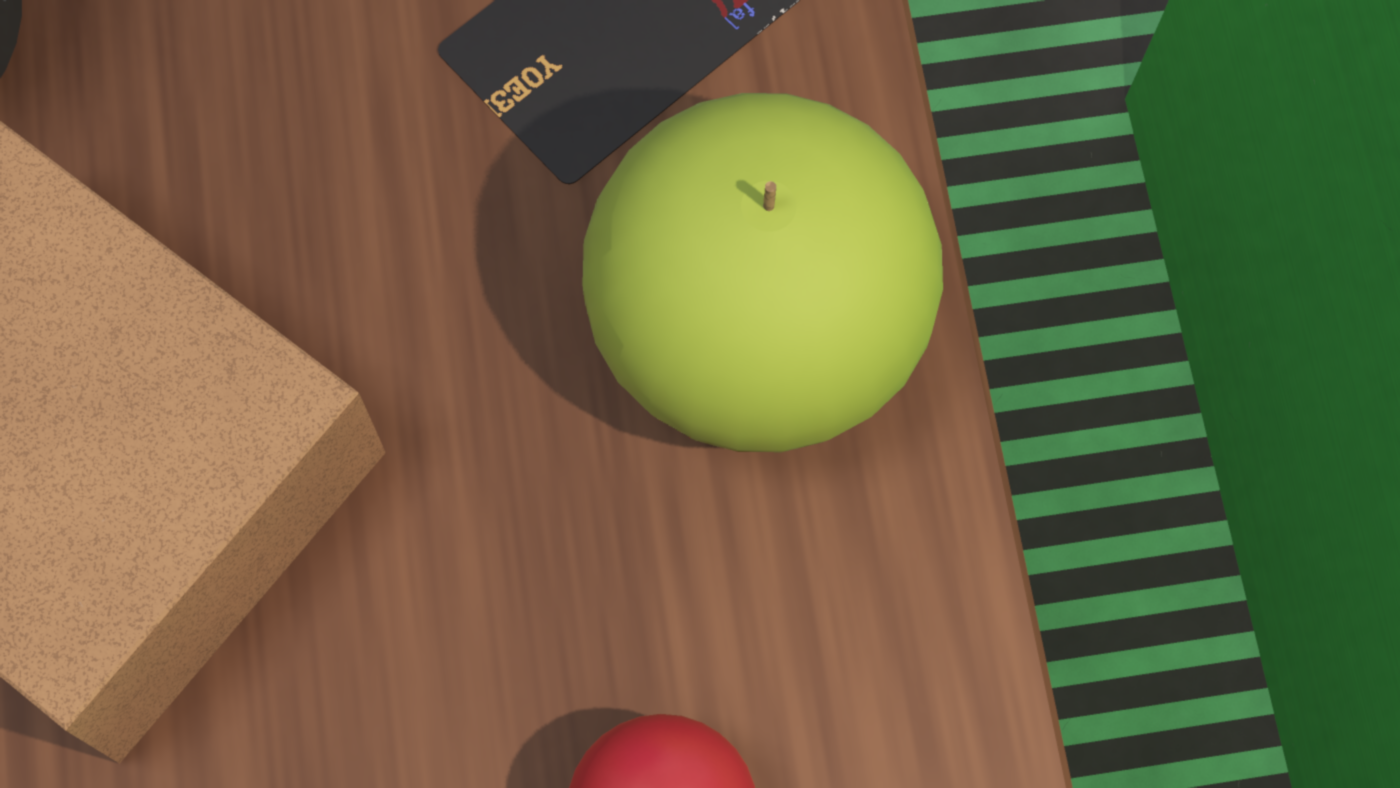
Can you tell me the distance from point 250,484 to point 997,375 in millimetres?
901

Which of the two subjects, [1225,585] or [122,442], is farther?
[1225,585]

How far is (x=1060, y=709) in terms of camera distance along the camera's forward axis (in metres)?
1.251

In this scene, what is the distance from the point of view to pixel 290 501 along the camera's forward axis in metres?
0.479

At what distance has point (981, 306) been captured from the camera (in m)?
1.334

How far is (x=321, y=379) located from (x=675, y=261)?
8.6cm

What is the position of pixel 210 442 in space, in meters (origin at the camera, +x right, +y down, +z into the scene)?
(-0.109, 0.011, 0.468)

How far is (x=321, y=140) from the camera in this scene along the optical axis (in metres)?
0.545

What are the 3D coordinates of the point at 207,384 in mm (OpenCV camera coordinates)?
(-111, -2, 473)

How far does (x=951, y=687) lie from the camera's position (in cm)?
50.0

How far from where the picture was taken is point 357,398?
18.69 inches

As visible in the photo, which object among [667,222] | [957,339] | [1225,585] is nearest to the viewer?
[667,222]

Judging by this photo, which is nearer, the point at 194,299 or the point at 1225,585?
the point at 194,299

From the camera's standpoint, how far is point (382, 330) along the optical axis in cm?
52.8

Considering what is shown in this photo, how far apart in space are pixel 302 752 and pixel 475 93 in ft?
0.577

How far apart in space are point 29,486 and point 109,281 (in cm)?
5.1

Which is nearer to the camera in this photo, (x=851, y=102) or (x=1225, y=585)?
(x=851, y=102)

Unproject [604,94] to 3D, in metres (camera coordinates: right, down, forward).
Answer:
(-0.025, -0.078, 0.549)

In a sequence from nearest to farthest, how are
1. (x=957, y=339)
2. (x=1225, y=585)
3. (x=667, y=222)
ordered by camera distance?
(x=667, y=222) → (x=957, y=339) → (x=1225, y=585)

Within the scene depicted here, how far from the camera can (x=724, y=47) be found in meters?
0.554

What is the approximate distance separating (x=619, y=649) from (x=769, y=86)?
0.508 feet

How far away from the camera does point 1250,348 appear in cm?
119.9

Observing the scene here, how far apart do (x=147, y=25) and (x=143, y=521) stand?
0.518ft
